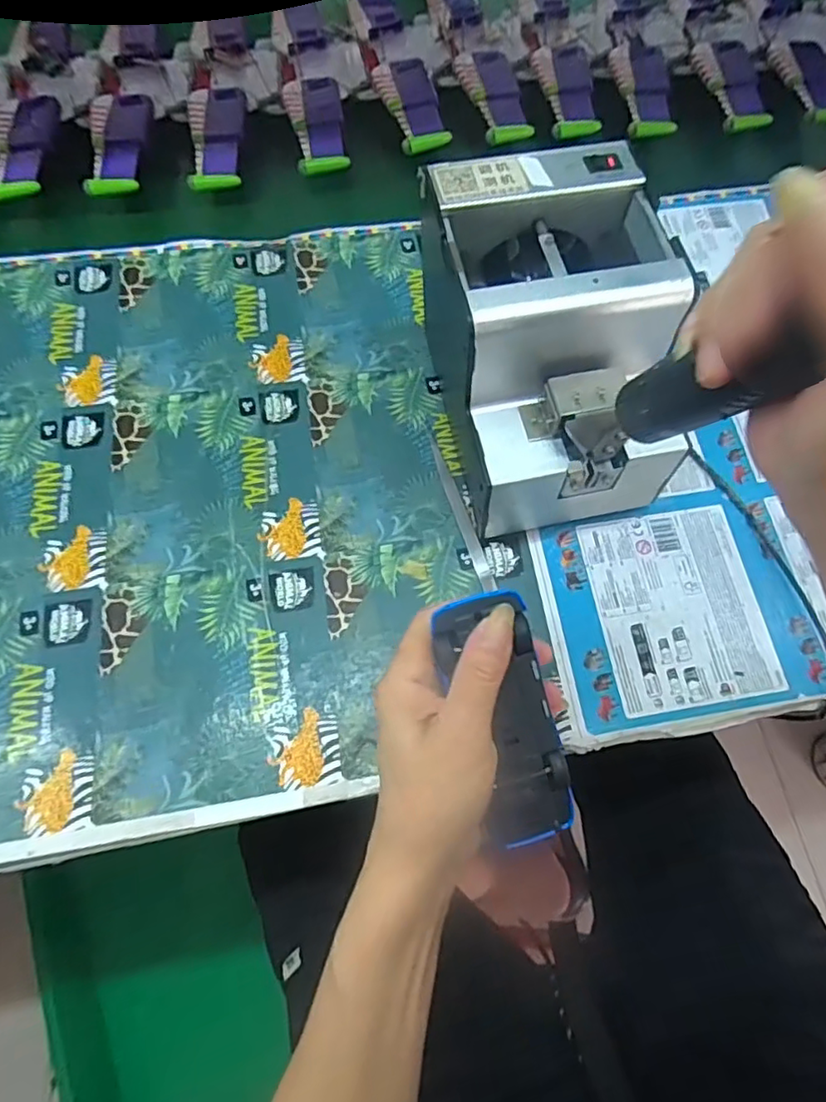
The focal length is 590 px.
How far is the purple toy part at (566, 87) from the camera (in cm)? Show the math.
Endpoints: (556, 47), (577, 140)
Real span ≈ 9.0 cm
Span in the image = √((577 − 556)² + (140 − 47)²) = 95 px
Distance = focal length × real span ÷ span in the image = 590 × 9.0 ÷ 95 = 55.9 cm
